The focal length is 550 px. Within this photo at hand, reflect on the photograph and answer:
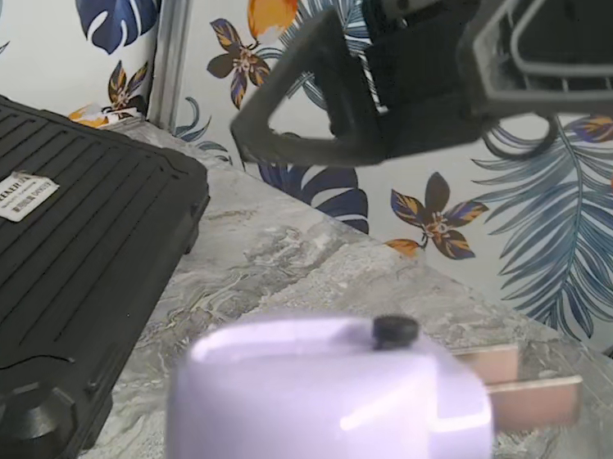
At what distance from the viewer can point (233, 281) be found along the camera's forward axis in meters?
0.566

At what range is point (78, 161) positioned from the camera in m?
0.512

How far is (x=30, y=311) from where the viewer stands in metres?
0.347

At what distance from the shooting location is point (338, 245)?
0.689 meters

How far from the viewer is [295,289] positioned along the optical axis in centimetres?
58.5

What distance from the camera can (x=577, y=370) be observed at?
613 mm

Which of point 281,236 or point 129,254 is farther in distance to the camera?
point 281,236

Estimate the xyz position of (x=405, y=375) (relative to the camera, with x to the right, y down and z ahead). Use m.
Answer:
(0.012, 0.017, 0.066)

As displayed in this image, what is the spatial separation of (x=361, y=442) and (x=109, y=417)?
382 mm

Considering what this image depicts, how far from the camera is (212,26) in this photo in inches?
33.20

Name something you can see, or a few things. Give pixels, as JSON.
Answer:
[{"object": "plug", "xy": [534, 400]}]

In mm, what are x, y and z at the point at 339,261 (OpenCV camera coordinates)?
(39, 36, 656)

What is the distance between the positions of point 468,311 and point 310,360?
613mm

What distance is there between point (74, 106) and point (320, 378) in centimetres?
78.4

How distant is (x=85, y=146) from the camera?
537 millimetres

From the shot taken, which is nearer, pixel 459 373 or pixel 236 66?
pixel 459 373

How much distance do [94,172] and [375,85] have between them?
34.0cm

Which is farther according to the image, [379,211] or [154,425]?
[379,211]
